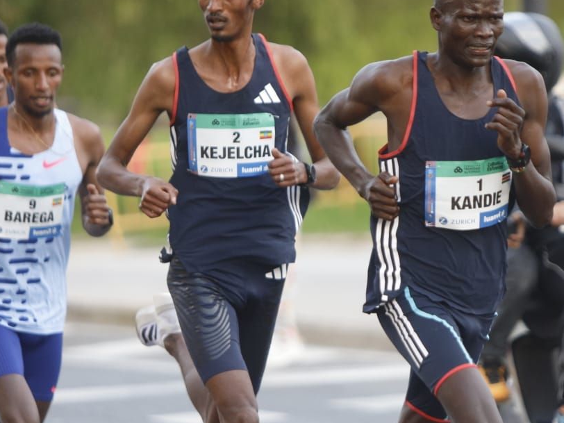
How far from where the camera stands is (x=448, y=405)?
35.1 feet

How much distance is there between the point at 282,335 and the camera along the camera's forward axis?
27.2m

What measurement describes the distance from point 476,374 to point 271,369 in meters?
15.6

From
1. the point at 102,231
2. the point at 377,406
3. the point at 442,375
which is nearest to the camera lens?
the point at 442,375

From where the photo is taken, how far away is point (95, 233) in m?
13.4

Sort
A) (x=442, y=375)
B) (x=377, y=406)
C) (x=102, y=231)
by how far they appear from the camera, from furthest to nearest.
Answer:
(x=377, y=406), (x=102, y=231), (x=442, y=375)

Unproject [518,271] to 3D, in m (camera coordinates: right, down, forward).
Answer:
(0.98, 0.25, 15.62)

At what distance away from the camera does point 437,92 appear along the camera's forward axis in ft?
36.5

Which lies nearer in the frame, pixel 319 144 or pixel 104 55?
pixel 319 144

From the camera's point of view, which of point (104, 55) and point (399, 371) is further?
point (104, 55)

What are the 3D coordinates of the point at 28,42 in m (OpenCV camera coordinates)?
(-0.90, -0.60, 13.45)

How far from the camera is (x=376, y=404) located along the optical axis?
22.6m

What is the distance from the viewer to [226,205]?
12.0 m

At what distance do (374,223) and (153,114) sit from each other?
3.99ft

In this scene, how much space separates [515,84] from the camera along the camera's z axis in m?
11.3

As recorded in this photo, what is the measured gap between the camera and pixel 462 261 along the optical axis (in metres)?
11.2

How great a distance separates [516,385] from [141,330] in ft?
9.23

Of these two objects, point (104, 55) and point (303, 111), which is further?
point (104, 55)

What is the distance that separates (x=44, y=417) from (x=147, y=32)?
4295cm

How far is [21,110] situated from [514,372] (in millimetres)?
3379

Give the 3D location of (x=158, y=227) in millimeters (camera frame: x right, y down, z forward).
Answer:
(-1676, 217, 51268)

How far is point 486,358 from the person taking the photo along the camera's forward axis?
16.2 m

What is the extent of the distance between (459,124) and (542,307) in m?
4.74
